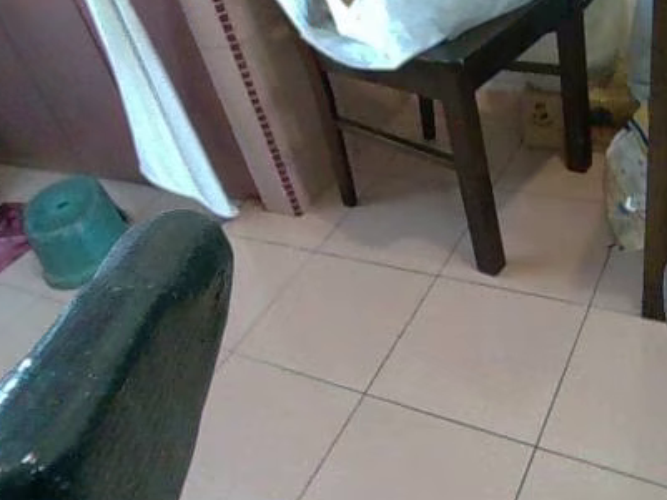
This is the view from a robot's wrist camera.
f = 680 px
Question: Estimate depth: the surface at (466, 60). Measure in inches. Number only.
Answer: 36.6

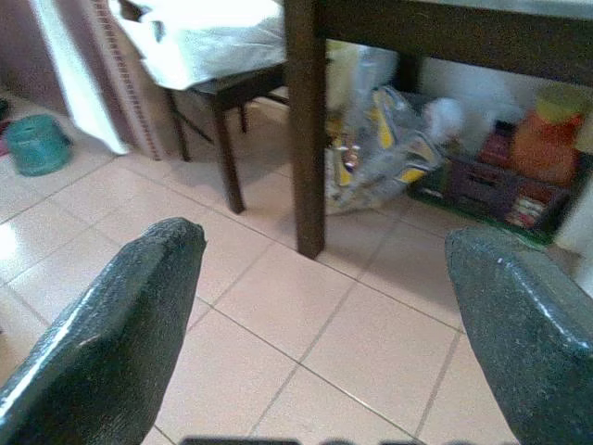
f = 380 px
Question: Estimate depth: the surface at (257, 49). Measure in inches. Number only.
Answer: 38.9

